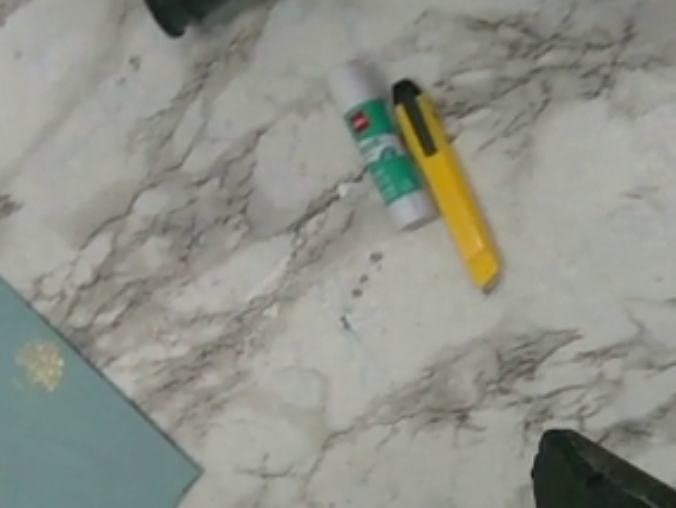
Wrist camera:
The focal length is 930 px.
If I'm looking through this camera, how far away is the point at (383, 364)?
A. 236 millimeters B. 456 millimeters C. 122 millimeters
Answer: B
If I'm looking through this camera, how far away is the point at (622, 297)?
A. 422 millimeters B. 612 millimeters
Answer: A
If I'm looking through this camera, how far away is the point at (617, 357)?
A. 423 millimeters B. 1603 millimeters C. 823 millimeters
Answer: A
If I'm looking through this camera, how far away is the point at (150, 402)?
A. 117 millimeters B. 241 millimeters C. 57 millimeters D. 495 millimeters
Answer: D
